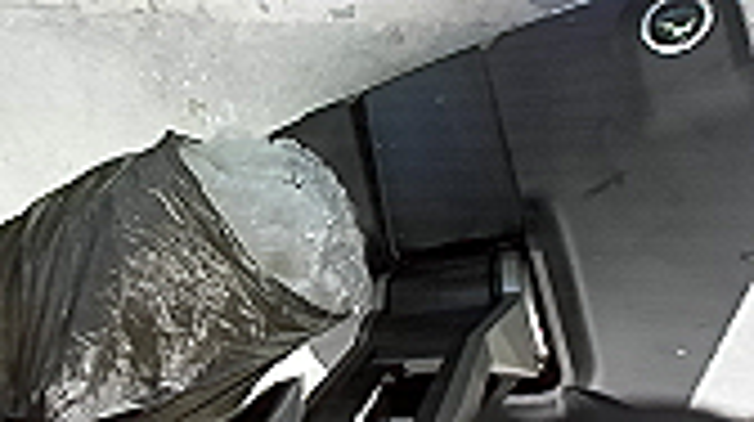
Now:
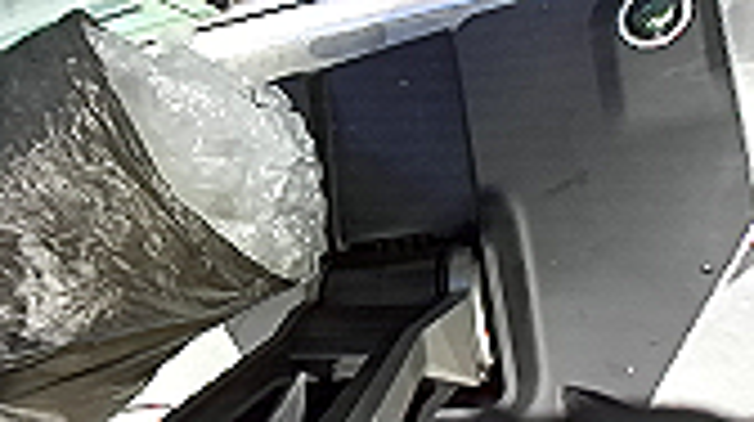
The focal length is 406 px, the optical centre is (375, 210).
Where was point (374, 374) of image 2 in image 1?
[451, 375]
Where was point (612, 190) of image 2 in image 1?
[649, 187]
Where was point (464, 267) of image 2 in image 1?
[514, 270]
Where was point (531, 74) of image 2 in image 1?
[562, 85]
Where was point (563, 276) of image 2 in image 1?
[608, 270]
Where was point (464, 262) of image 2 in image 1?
[514, 266]
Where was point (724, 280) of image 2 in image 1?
out of view
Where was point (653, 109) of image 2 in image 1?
[683, 109]
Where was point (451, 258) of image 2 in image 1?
[501, 262]
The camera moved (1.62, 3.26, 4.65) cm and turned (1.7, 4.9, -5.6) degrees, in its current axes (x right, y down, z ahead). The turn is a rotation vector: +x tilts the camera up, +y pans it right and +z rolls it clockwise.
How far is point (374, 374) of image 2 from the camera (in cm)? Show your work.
Match in image 1: (451, 375)
Lens distortion: small
Without the rotation = (451, 375) rotated by (-1.7, -4.9, 5.6) degrees = (399, 392)
Shift in x = 399 − 374 = 25 px
Pixels from centre = 399 − 375 = 24 px
Depth = (focal length × move right − pixels from centre × move ahead) / shift = (406 × 1.62 − 24 × 4.65) / 25 = (657.72 − 111.6) / 25 = 546.12 / 25 = 21.8 cm
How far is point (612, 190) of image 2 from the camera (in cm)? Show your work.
Match in image 1: (649, 187)
Lens distortion: small
Without the rotation = (649, 187) rotated by (-1.7, -4.9, 5.6) degrees = (601, 224)
Shift in y = 224 − 190 = 34 px
Pixels from centre = 224 − 210 = 14 px
Depth = (focal length × move down − pixels from centre × move ahead) / shift = (406 × 3.26 − 14 × 4.65) / 34 = (1323.56 − 65.1) / 34 = 1258.46 / 34 = 37.0 cm
